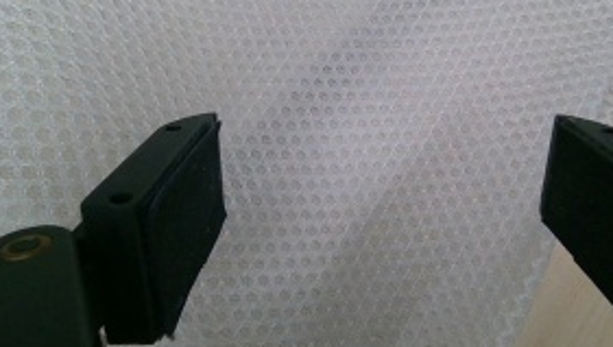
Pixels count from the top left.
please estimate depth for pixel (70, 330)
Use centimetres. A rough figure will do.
6 cm
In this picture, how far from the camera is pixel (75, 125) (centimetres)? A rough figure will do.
14 cm
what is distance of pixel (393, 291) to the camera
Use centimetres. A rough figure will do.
13 cm
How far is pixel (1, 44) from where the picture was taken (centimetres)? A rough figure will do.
14 cm
